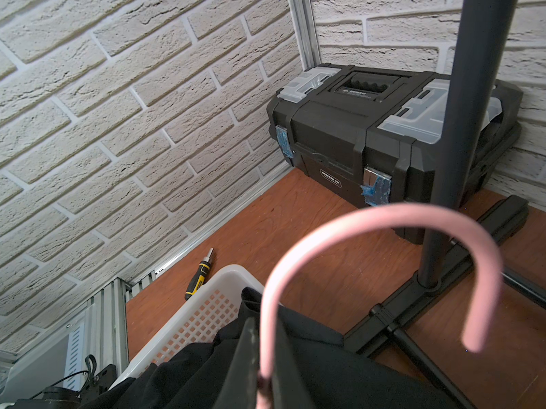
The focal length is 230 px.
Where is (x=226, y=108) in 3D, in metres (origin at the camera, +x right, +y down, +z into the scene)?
(-0.116, -0.222, 0.560)

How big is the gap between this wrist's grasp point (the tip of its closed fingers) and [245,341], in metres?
0.017

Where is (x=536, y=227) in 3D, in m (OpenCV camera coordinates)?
(0.392, 0.032, 0.357)

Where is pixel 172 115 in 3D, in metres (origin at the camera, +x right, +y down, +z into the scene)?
(-0.225, -0.186, 0.502)

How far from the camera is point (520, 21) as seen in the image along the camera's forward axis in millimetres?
298

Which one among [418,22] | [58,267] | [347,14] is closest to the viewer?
[418,22]

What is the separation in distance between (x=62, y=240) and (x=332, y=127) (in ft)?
2.026

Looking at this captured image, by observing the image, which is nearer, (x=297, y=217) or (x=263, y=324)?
(x=263, y=324)

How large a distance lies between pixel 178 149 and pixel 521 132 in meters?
0.632

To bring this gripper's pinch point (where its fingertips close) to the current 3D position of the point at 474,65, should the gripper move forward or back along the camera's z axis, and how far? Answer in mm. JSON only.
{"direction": "forward", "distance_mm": 40}

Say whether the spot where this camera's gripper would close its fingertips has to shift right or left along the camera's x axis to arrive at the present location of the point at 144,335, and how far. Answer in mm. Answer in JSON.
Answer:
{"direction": "left", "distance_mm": 270}

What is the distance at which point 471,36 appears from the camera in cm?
12.9

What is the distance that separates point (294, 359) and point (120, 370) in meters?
0.541

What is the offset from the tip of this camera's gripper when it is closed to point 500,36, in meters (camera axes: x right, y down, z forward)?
(0.123, -0.132, 0.029)

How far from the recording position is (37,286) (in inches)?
20.38

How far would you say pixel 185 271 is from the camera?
1.802 ft

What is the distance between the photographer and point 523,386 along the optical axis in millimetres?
269

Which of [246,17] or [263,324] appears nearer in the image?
[263,324]

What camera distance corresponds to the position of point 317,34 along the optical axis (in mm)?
572

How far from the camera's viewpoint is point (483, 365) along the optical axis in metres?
0.287

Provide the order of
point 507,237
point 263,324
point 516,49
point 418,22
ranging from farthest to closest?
point 418,22 → point 507,237 → point 516,49 → point 263,324

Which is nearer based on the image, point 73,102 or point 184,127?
point 73,102

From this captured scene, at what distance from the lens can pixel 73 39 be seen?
0.368 meters

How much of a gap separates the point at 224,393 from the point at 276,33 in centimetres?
64.8

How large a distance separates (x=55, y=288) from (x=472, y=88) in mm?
806

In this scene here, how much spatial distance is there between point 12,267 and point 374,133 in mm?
754

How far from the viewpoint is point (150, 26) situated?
0.415 metres
